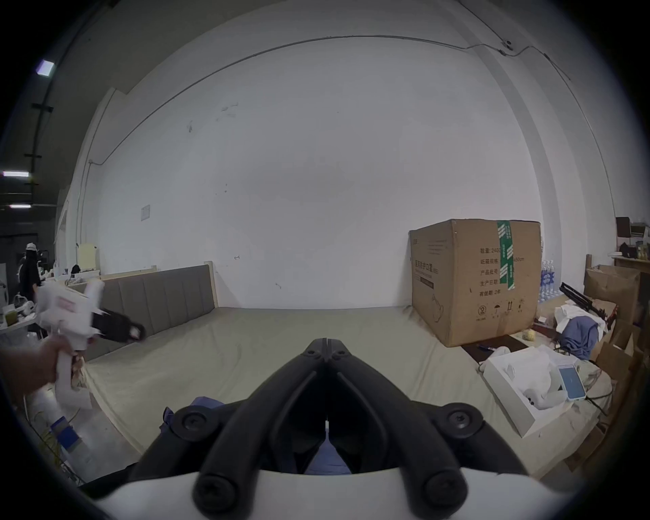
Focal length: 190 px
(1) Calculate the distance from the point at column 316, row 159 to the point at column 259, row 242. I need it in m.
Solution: 0.730 metres
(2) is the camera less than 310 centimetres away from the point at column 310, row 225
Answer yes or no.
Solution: yes
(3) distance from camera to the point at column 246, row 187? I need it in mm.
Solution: 1351 millimetres
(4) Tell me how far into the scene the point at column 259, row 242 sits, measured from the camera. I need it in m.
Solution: 1.362 metres
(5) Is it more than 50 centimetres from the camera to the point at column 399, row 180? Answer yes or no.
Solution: yes
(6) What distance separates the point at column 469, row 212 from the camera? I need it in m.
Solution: 1.101 metres
